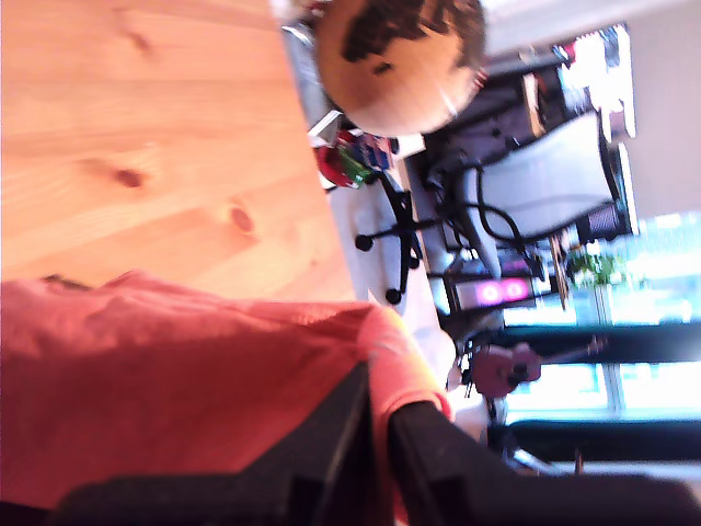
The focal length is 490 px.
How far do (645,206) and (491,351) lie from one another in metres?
1.404

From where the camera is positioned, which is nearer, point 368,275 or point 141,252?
point 141,252

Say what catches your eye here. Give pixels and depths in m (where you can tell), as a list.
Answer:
- underwear [164, 373]
- globe [399, 61]: 0.621 m

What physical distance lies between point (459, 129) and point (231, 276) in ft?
9.735

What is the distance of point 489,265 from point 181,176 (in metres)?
2.194

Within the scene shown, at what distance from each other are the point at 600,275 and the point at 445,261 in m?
1.158

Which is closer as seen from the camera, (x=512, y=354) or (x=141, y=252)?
(x=141, y=252)

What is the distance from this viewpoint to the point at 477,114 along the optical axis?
3.055 meters

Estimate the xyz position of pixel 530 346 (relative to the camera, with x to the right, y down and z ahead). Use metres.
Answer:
(1.226, 0.543, 3.632)

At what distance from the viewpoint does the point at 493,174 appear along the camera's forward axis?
214.8 centimetres

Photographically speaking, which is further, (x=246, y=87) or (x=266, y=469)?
(x=246, y=87)

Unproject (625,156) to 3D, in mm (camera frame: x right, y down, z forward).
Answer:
(1633, -726, 3096)

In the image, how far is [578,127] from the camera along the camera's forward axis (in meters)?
1.957

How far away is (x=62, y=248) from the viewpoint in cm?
27.4

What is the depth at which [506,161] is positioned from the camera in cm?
210.8

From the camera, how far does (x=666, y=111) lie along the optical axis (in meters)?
2.926

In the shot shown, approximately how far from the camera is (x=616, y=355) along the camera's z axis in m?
3.383

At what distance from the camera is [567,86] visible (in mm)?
3116
